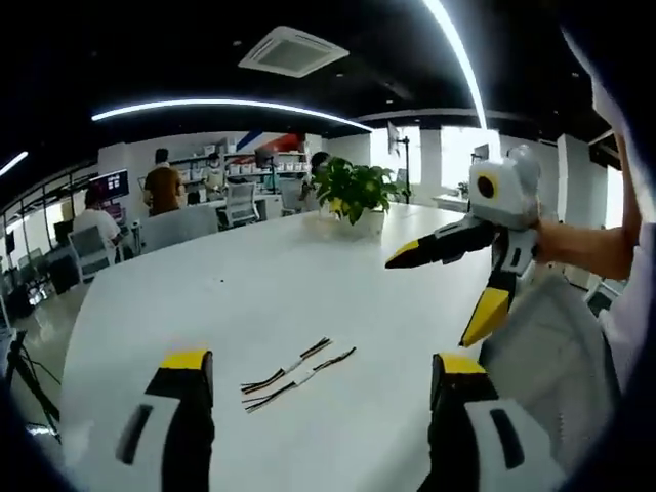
- the surface at (428, 423)/the surface at (223, 140) closer to camera: the surface at (428, 423)
- Euclidean distance the surface at (477, 330) to the surface at (237, 381): 0.292 meters
- nearest to cam (the surface at (477, 330)|the surface at (237, 381)): the surface at (477, 330)
- Euclidean distance the surface at (428, 423) to the surface at (388, 374): 0.097 meters
- excess range of the surface at (208, 174) relative to the surface at (218, 364): 3.769 meters
- estimated depth of the surface at (388, 374): 0.260 meters
